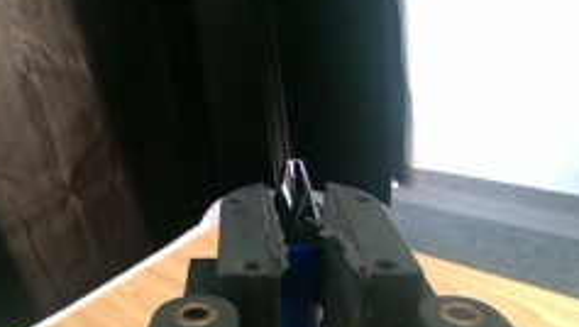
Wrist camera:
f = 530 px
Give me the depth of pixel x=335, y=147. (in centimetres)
The camera is 158.1 centimetres from pixel x=335, y=147.

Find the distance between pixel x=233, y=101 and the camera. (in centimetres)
Approximately 156.5 centimetres.

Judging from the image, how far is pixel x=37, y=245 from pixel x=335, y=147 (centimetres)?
About 85.3 centimetres, straight-line.

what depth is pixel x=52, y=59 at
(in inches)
It's roughly 45.3 inches from the lens.

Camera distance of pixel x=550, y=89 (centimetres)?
Pixel x=550, y=89 sits about 161.2 centimetres away.

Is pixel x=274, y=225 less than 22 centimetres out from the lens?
yes

